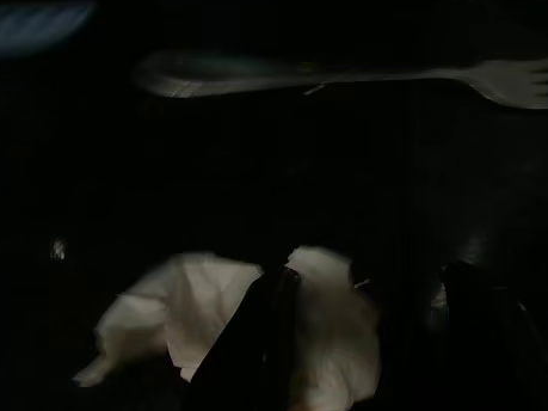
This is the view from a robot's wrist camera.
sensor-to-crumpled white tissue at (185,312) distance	12.0cm.
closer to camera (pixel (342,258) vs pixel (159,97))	Pixel (342,258).
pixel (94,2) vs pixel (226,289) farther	Pixel (94,2).
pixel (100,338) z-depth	12.5cm.
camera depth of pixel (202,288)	12.4cm.
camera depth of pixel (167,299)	12.3cm.
